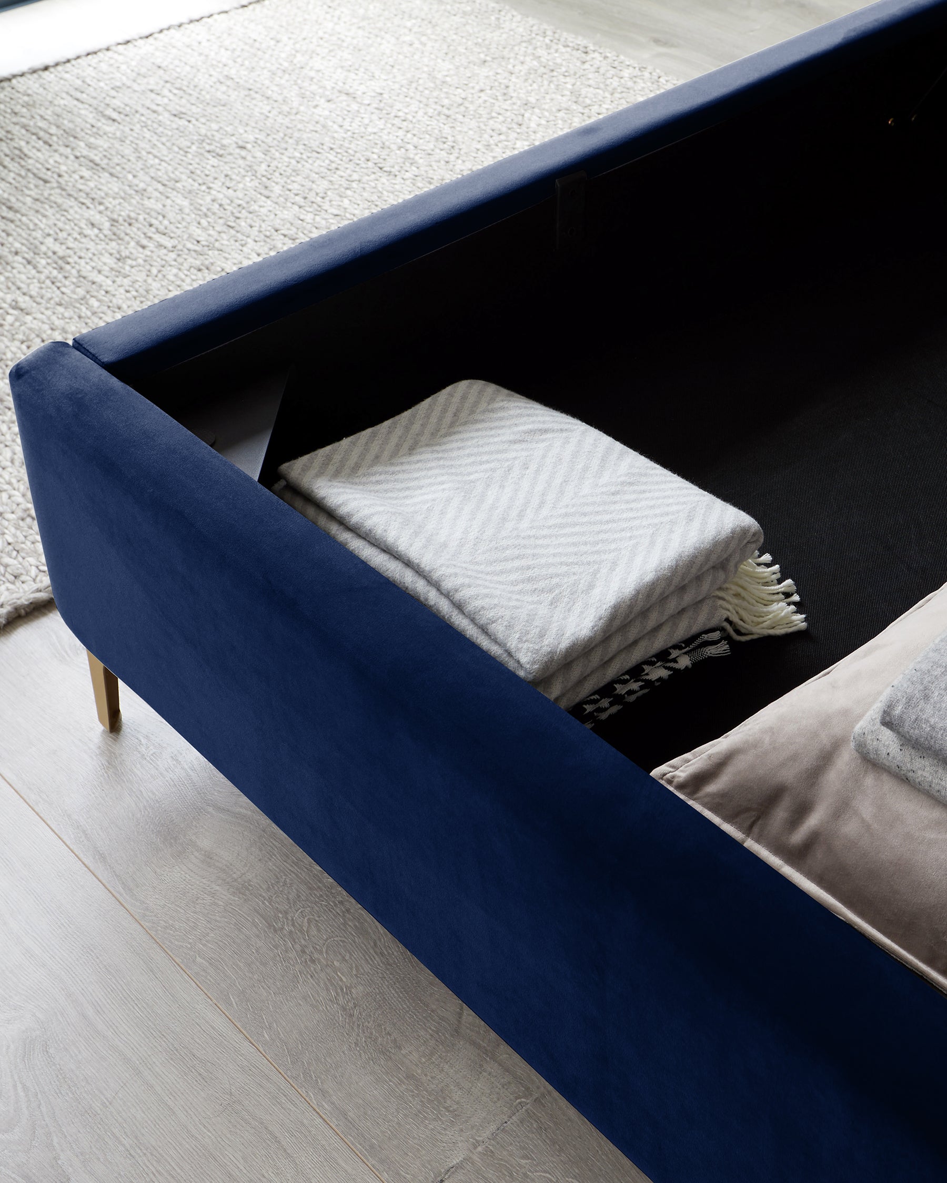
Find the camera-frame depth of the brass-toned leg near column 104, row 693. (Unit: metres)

1.892 m.

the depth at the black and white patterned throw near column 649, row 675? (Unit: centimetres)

160.2 cm.

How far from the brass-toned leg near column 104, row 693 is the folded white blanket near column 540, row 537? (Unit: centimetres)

55.9 cm.

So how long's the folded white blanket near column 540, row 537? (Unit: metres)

0.477 m.

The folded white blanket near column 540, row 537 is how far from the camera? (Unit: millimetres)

1583 mm.

